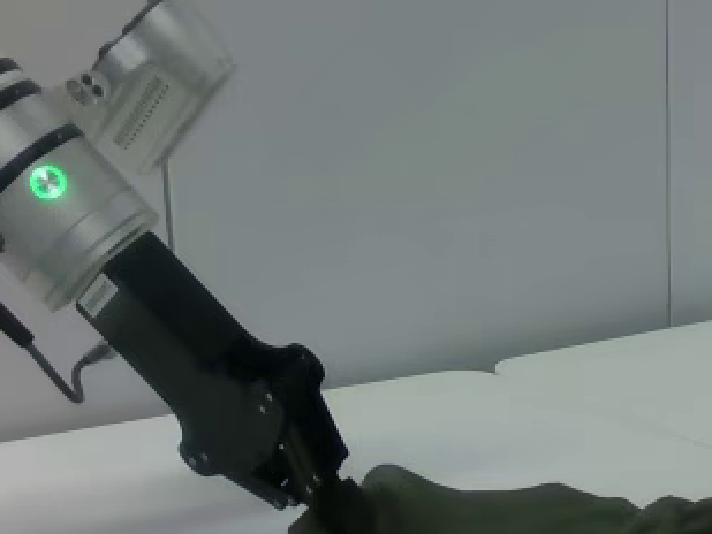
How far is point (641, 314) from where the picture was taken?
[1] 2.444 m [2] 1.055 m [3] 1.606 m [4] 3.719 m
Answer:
2
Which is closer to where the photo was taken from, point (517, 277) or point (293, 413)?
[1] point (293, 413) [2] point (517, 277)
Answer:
1
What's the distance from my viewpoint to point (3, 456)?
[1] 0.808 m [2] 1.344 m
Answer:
1
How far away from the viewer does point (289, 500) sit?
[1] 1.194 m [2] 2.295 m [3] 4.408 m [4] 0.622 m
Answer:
4
